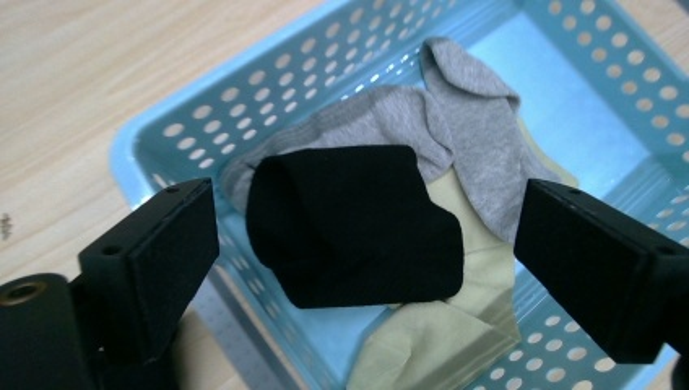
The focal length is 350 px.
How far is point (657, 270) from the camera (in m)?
0.062
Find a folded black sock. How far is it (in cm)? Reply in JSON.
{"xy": [353, 221], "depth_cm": 17.5}
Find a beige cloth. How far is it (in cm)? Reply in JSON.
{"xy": [439, 333], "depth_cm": 20.4}
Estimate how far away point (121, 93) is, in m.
0.233
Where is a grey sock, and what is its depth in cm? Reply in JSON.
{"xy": [473, 137], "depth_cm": 22.8}
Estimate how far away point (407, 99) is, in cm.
23.7
